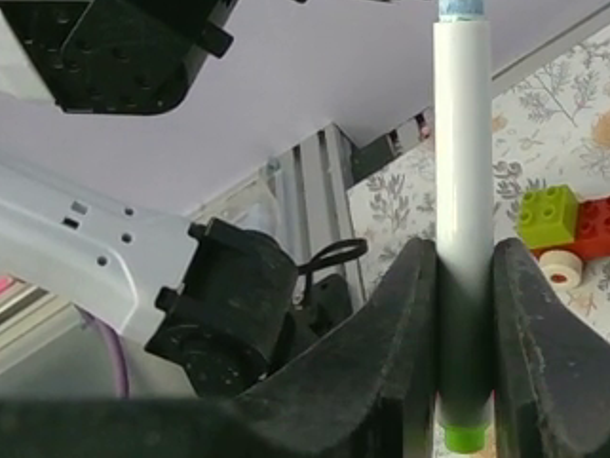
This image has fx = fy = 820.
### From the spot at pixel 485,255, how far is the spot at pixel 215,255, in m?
0.38 metres

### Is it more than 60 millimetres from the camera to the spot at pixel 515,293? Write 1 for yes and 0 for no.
1

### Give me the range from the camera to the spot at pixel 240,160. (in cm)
84 centimetres

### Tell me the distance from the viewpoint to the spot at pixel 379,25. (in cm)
75 centimetres

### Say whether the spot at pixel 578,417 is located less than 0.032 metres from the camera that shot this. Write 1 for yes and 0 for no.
0

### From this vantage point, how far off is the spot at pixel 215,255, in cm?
50 centimetres

